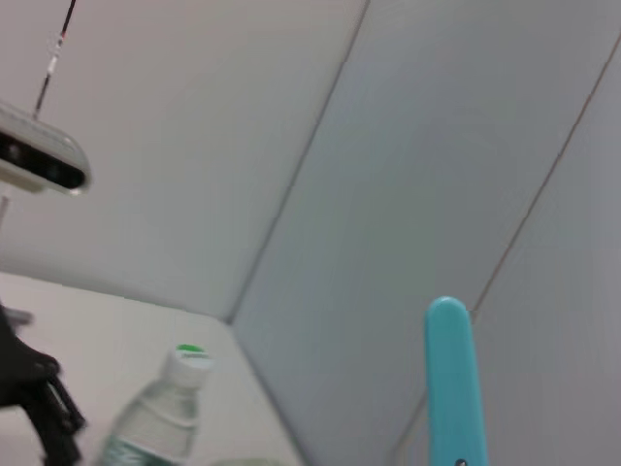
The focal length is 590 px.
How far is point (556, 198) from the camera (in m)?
0.52
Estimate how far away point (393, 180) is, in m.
0.70
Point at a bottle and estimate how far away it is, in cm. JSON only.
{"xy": [161, 416], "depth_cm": 40.6}
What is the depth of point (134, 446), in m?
0.40
